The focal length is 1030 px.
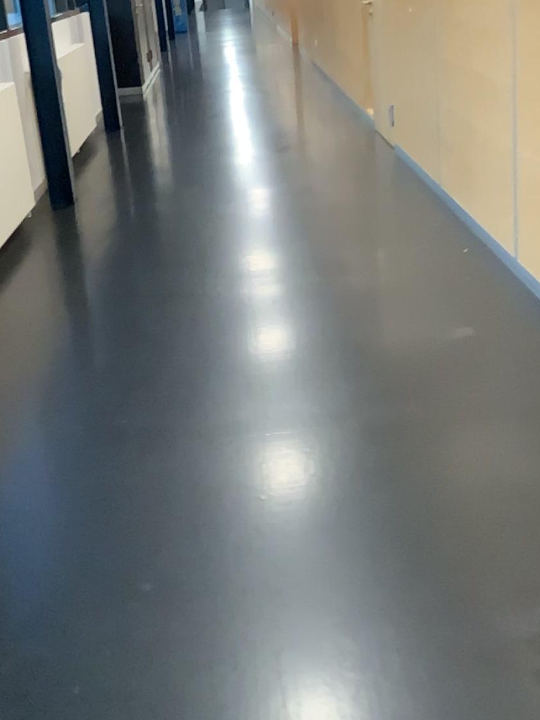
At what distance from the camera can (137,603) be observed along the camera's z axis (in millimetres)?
2456

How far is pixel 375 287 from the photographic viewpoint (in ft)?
14.6

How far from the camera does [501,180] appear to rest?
4581 millimetres

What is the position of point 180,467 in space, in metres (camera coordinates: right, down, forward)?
(-0.26, 0.31, 3.08)

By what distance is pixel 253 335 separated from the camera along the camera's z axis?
4024 millimetres

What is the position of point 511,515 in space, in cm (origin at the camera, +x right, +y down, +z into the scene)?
(62, 40, 267)

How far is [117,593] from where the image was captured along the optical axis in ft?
8.20

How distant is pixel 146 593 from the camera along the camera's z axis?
2.49 m

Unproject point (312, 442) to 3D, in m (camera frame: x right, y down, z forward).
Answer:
(0.13, 0.25, 3.16)

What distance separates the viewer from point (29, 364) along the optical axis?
13.0 ft

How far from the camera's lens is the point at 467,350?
12.2 feet

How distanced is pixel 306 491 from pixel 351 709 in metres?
0.88

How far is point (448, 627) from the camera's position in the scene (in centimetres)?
227
